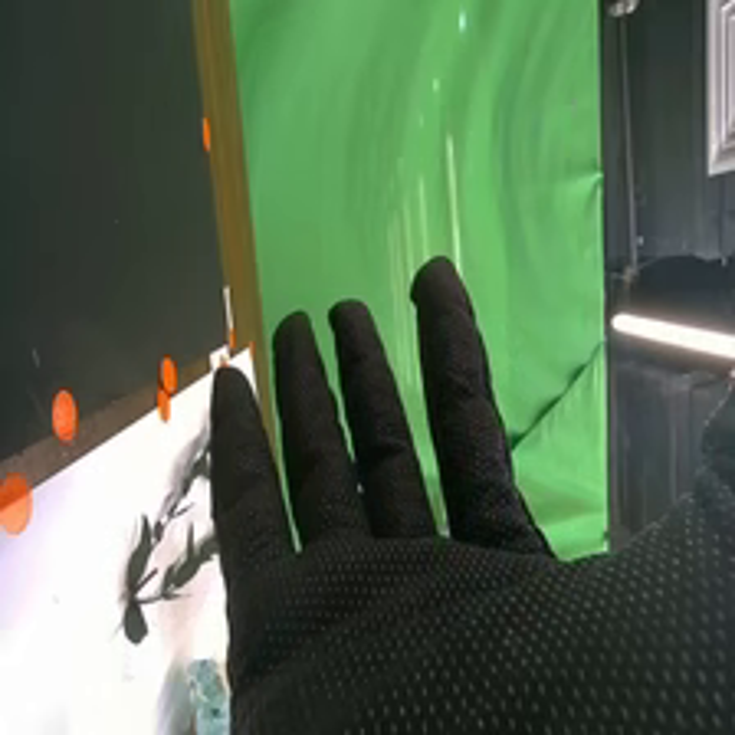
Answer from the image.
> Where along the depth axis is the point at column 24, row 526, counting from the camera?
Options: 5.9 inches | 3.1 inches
5.9 inches
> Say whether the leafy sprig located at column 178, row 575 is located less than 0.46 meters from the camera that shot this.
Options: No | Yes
Yes
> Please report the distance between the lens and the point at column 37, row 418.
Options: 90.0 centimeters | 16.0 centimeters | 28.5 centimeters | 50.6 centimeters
16.0 centimeters
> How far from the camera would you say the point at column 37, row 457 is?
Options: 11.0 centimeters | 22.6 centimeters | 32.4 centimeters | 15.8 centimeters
15.8 centimeters
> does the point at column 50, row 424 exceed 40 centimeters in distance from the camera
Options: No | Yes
No
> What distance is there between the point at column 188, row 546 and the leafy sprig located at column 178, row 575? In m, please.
0.015 meters
